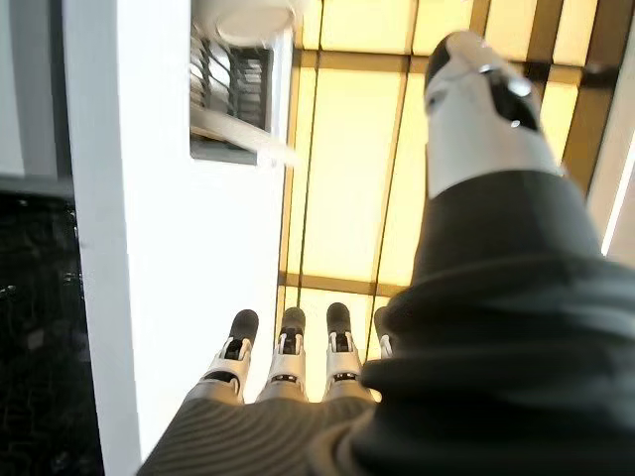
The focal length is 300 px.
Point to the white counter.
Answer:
(170, 249)

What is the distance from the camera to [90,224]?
0.751 ft

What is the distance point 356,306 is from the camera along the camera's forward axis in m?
0.838

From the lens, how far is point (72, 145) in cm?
21.7

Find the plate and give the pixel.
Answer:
(253, 15)

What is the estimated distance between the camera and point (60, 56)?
215 millimetres
